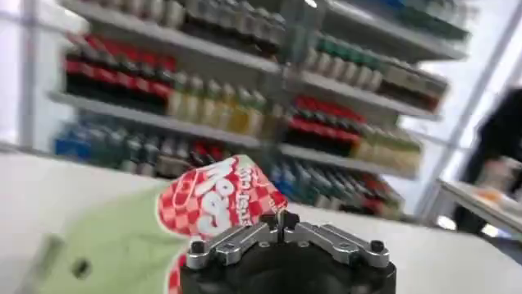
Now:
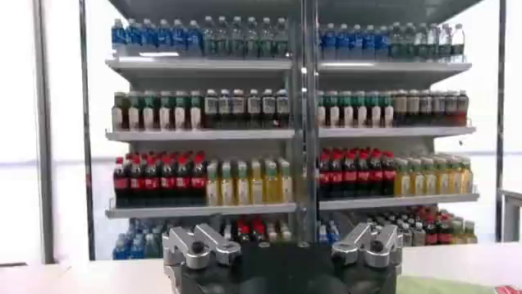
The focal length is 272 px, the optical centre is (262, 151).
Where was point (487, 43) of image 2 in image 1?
[486, 37]
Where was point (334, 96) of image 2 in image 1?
[330, 42]
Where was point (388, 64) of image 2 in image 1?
[395, 27]
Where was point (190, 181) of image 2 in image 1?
[154, 87]
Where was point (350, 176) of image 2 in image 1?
[318, 129]
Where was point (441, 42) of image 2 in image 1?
[450, 21]
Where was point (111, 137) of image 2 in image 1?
[66, 5]
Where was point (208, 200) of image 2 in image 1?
[168, 111]
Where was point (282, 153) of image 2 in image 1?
[256, 84]
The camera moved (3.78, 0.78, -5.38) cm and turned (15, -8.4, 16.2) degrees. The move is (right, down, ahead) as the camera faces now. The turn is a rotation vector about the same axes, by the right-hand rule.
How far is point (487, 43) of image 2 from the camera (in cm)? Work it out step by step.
Match in image 1: (486, 37)
Lens distortion: small
With the camera's turn undone = (486, 37) rotated by (-15, 8.4, -16.2) degrees = (498, 41)
Parallax in x = 498 - 487 = 11 px
Pixels from centre = 498 - 262 = 236 px
Depth = (focal length × move right - pixels from centre × move ahead) / parallax = (272 × 3.78 - 236 × (-5.38)) / 11 = (1028.16 - (-1269.68)) / 11 = 2297.84 / 11 = 208.9 cm
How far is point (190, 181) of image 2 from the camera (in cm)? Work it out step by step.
Match in image 1: (154, 87)
Lens distortion: small
With the camera's turn undone = (154, 87) rotated by (-15, 8.4, -16.2) degrees = (196, 185)
Parallax in x = 196 - 190 = 6 px, too small to triangulate
Estimated depth ≈ 129.4 cm
